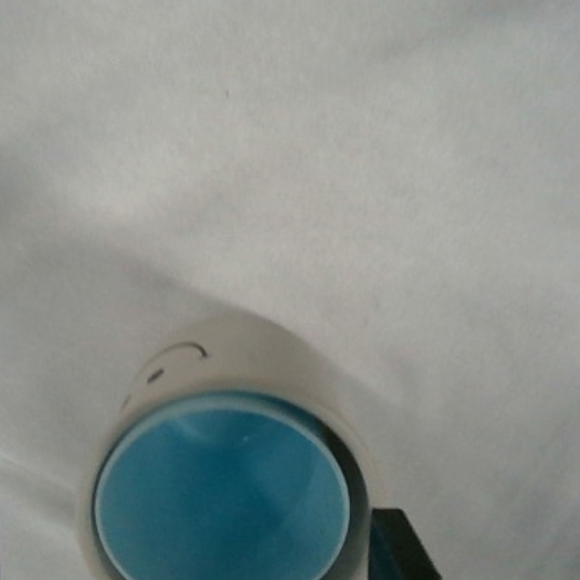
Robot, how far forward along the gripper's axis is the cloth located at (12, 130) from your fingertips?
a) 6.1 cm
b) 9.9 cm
b
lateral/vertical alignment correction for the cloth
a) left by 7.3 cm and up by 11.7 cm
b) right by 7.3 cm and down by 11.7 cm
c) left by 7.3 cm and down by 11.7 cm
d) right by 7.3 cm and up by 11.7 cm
a
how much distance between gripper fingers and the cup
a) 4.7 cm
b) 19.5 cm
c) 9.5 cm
c
